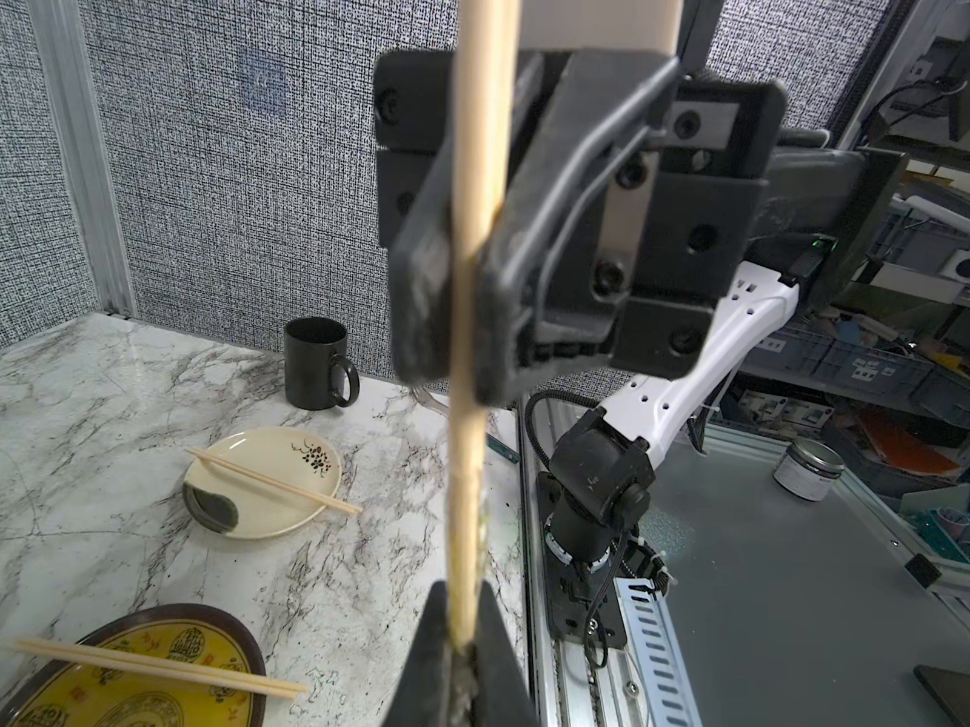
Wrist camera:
For a two-finger grasp, how wide is the black mug at pixel (316,362), in mm? Answer: 88
Which of these is closer to the viewer: the black mug at pixel (316,362) or the cream plate at pixel (266,497)? Answer: cream plate
Can you tell how far the yellow plate at pixel (140,680) is from the camera, in mm? Answer: 271
